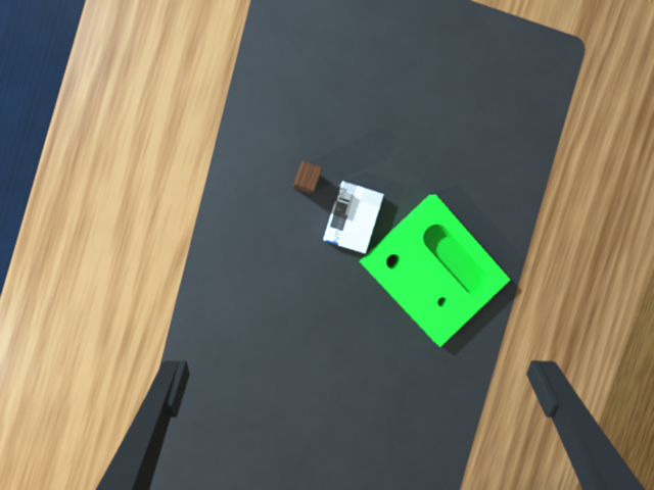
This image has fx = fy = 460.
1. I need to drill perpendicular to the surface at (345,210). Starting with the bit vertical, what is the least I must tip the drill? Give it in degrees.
Approximately 0°.
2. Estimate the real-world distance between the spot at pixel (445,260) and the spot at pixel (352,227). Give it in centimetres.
Approximately 10 cm.
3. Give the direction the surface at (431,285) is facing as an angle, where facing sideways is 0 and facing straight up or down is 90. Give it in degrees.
Approximately 90°.
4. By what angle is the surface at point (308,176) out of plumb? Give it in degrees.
Approximately 90°.
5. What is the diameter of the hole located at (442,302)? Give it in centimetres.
Approximately 1 cm.
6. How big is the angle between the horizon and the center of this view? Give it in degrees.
Approximately 82°.
